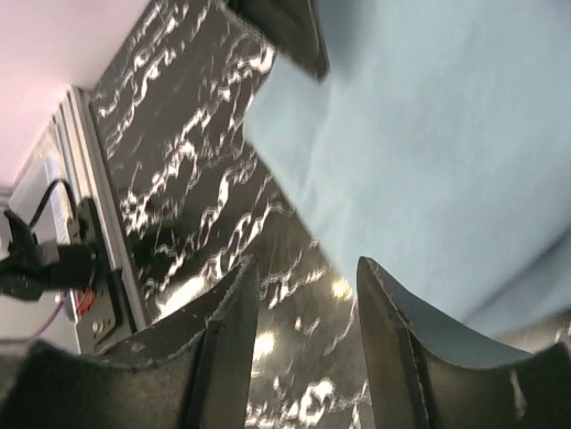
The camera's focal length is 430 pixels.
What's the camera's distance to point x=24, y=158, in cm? About 80 centimeters.
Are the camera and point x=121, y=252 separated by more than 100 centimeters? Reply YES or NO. NO
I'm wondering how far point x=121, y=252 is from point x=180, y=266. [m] roughly 0.13 meters
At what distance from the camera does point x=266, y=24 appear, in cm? About 29 centimeters.
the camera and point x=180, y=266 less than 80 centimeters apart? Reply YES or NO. YES
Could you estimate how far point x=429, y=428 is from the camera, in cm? Close to 6 centimeters.
